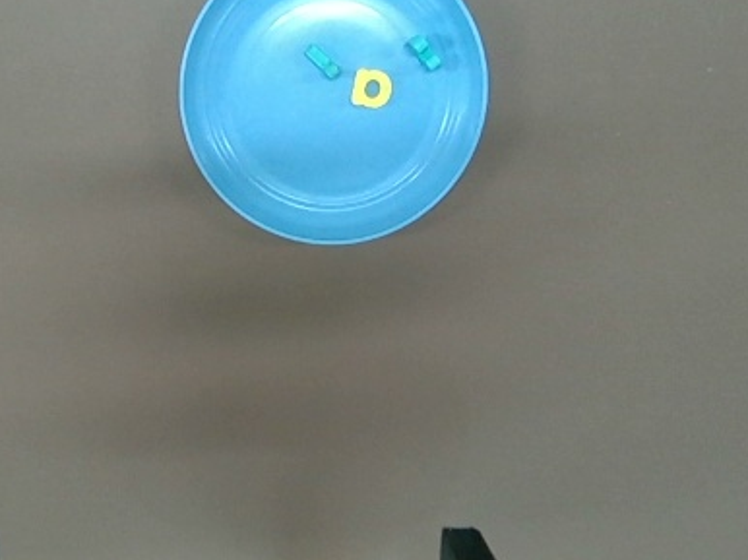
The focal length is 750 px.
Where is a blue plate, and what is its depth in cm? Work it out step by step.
Position in the image: (334, 86)
Edges: (181, 89), (487, 89)
Size in the image = 487 - 181 = 306 px
Real size ≈ 19.6 cm
Depth = focal length · real size / size in the image = 750 · 19.6 / 306 = 48.0 cm
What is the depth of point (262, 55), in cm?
49.3
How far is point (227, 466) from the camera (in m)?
0.606
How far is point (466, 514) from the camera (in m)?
0.613
